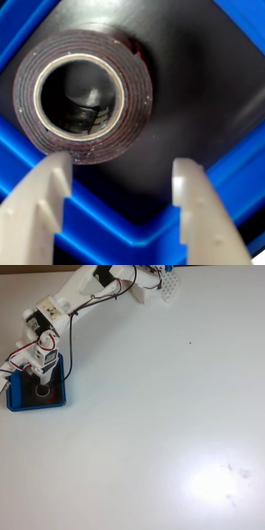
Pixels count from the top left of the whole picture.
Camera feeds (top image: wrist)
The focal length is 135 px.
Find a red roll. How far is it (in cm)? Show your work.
Position in the image: (135, 94)
Edge pixels: (17, 71), (148, 119)
Size in pixels = √((148 − 17)² + (119 − 71)²) = 140 px
Physical size ≈ 11.5 cm
Distance from the camera = focal length × physical size / size in pixels = 135 × 11.5 / 140 = 11.1 cm
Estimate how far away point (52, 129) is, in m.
0.117
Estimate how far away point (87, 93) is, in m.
0.142
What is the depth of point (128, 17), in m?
0.130
